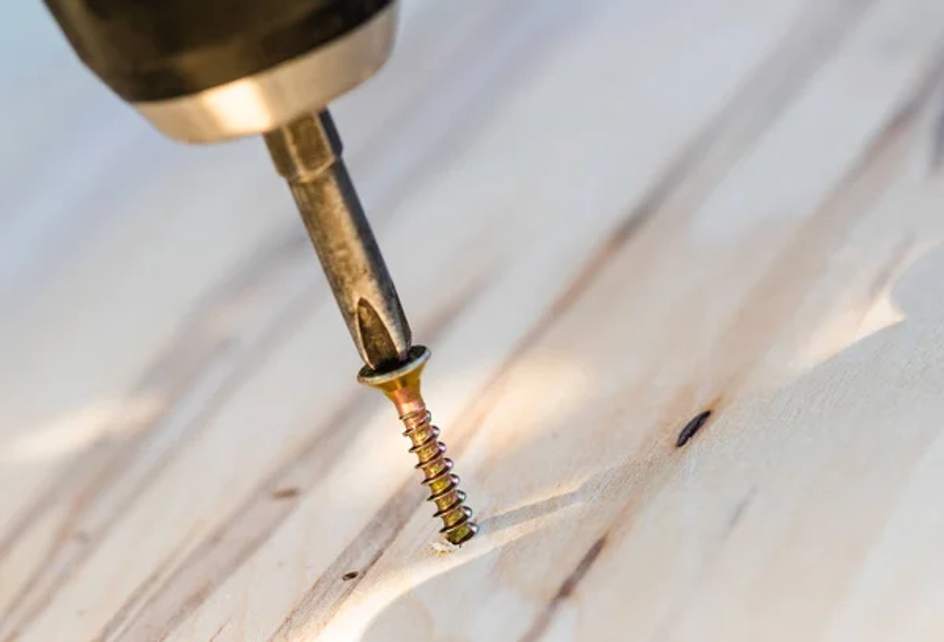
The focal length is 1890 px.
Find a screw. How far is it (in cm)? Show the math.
Location: (425, 442)
Edges: (397, 368), (464, 542)
Apparent size = √((464 − 397)² + (542 − 368)²) = 186 px
Actual size ≈ 1.9 cm
Depth = focal length × actual size / apparent size = 1890 × 1.9 / 186 = 19.3 cm
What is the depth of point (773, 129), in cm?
24.9
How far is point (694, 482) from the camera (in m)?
0.20
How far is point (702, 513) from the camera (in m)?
0.20
